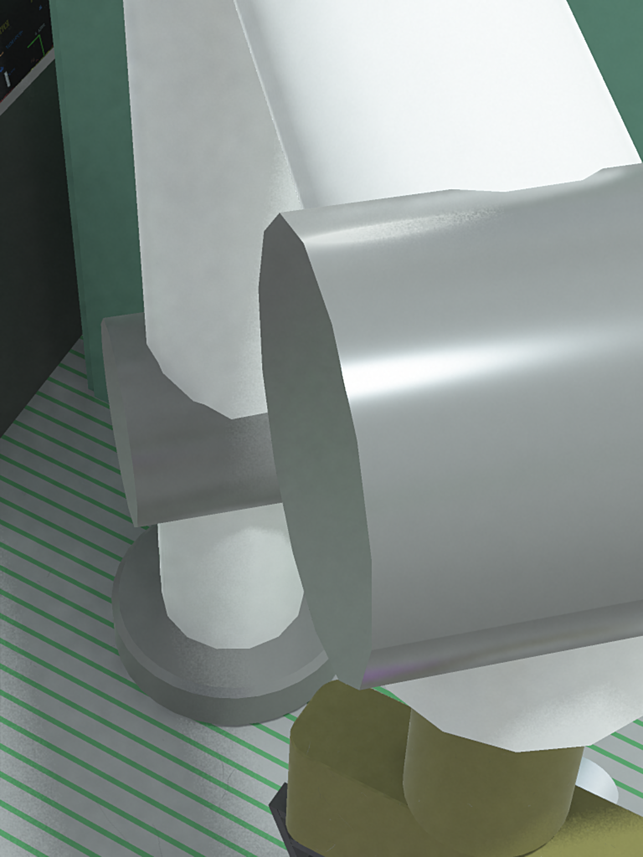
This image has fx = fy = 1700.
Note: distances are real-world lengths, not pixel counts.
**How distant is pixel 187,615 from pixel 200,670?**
About 0.030 metres, straight-line.

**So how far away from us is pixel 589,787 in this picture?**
About 0.616 metres from the camera.

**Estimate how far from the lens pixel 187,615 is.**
Maybe 0.896 metres.

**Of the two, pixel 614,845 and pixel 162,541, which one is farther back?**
Pixel 162,541 is deeper.

